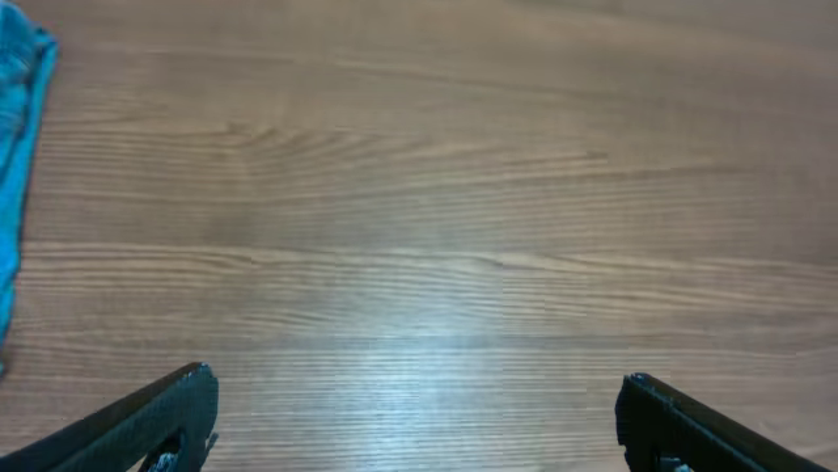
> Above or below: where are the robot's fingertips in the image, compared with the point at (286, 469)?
In the image, the robot's fingertips are above the point at (286, 469).
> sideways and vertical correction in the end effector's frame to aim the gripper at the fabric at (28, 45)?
In the end effector's frame, pointing the fingers straight at the fabric at (28, 45) calls for a shift of 30.9 cm left and 6.1 cm up.
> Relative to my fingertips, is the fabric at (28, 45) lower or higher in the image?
In the image, the fabric at (28, 45) appears higher than the fingertips.
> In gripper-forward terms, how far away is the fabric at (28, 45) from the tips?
To be level with the fabric at (28, 45), the gripper must still advance 29.3 cm.
